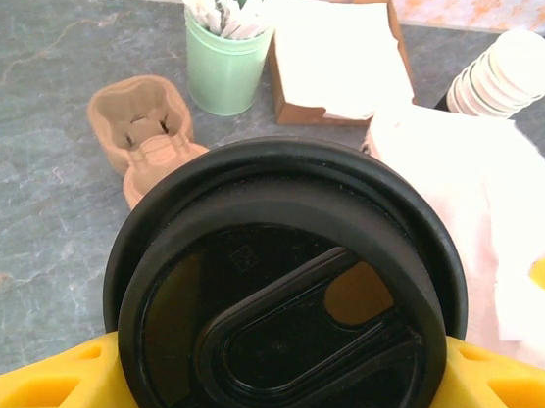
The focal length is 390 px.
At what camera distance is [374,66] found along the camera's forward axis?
0.603 metres

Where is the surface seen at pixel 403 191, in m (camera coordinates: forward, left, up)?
(0.083, -0.028, 0.003)

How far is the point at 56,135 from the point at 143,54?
17.7cm

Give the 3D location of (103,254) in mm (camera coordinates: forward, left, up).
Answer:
(481, 212, -64)

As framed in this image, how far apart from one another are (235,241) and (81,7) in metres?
0.660

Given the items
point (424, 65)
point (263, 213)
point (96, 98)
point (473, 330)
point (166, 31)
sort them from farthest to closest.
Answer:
point (424, 65)
point (166, 31)
point (96, 98)
point (473, 330)
point (263, 213)

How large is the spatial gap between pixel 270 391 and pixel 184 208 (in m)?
0.045

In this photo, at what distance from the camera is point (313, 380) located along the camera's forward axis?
8.3 centimetres

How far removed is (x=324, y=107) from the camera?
21.85 inches

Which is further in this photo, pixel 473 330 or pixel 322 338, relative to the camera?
pixel 473 330

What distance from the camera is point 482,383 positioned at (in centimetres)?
6.7

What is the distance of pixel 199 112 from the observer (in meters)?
0.571

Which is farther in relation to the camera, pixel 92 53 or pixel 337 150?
pixel 92 53

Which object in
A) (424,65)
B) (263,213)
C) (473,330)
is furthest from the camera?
(424,65)

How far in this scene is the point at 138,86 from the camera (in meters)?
0.465

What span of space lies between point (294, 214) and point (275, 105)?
0.533m

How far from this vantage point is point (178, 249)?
7.5 centimetres

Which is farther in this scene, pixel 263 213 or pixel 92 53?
pixel 92 53

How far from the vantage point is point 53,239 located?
475 mm

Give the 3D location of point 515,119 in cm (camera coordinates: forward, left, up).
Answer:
(68.9, -43.6, 15.1)

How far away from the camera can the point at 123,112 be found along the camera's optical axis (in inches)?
18.63

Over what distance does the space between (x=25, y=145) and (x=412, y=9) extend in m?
0.676

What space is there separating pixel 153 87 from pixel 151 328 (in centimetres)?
44.1
